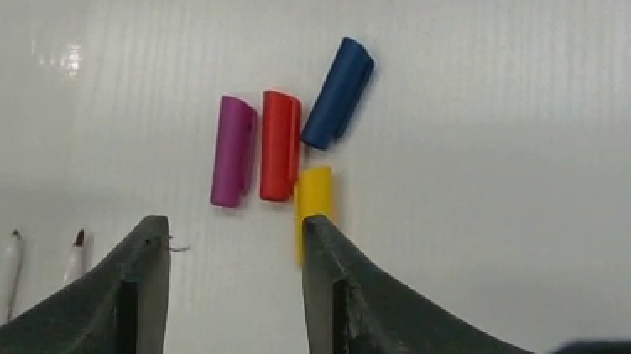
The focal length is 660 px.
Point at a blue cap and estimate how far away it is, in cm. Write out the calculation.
Pixel: (353, 66)
Edge pixels: (316, 147), (362, 46)
Size in pixels = sqrt((362 - 316)**2 + (147 - 46)**2) = 111 px
Physical size ~ 4.0 cm
Depth = focal length * physical size / size in pixels = 660 * 4.0 / 111 = 23.8 cm
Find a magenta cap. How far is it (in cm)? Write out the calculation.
Pixel: (237, 126)
Edge pixels: (228, 207), (240, 99)
Size in pixels = sqrt((240 - 228)**2 + (207 - 99)**2) = 109 px
Physical size ~ 4.1 cm
Depth = focal length * physical size / size in pixels = 660 * 4.1 / 109 = 24.8 cm
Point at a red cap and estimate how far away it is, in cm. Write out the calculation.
Pixel: (282, 109)
Edge pixels: (278, 200), (282, 95)
Size in pixels = sqrt((282 - 278)**2 + (200 - 95)**2) = 105 px
Physical size ~ 3.9 cm
Depth = focal length * physical size / size in pixels = 660 * 3.9 / 105 = 24.5 cm
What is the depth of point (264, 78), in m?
0.258
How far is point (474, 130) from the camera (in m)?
0.229
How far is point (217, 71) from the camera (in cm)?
26.5
